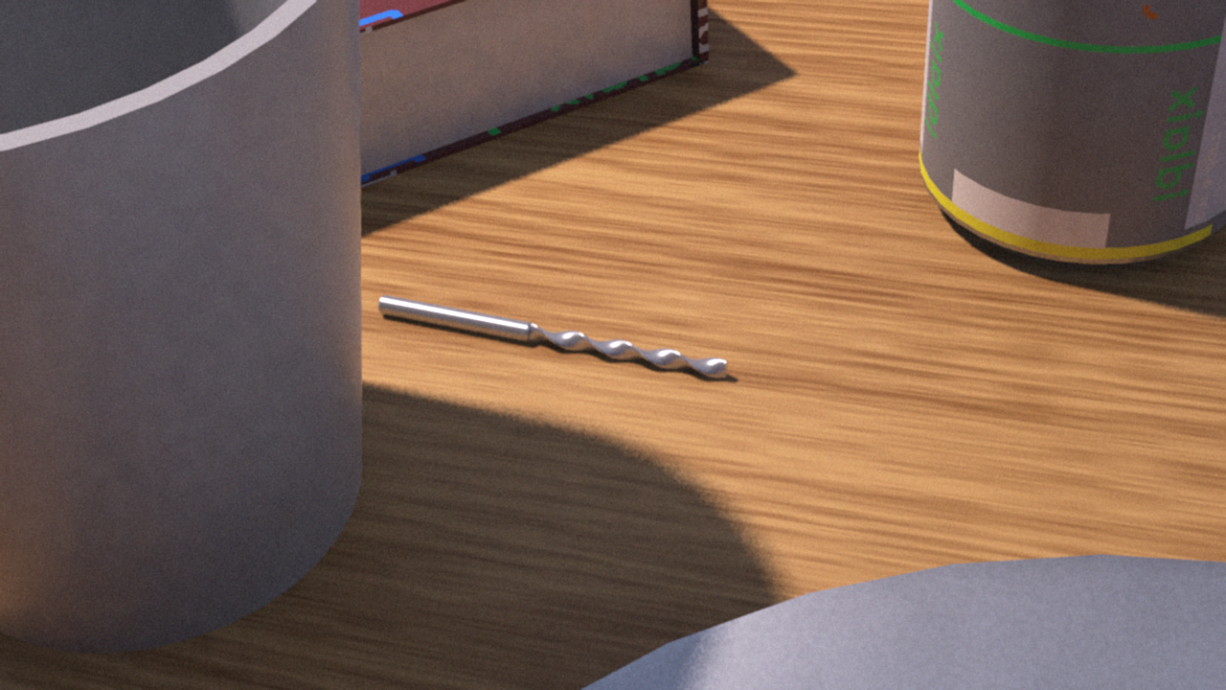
Along the camera's viewing axis, pixel (1136, 195) is 25.5cm out.
In this image, the depth of pixel (463, 108) is roughly 30.3cm.
Straight-line distance, pixel (66, 304) to pixel (631, 206): 13.1cm.
The real-world distance between pixel (242, 129) and pixel (1136, 195) is approximately 14.2cm.
Of the two, pixel (477, 347) and pixel (242, 129), the farther is pixel (477, 347).
For pixel (631, 206) versus pixel (66, 304), closer to the camera is pixel (66, 304).
From the viewpoint of this photo, pixel (281, 276) is 19.2cm away.
The distance of pixel (463, 108) from pixel (281, 276) is about 11.7cm.
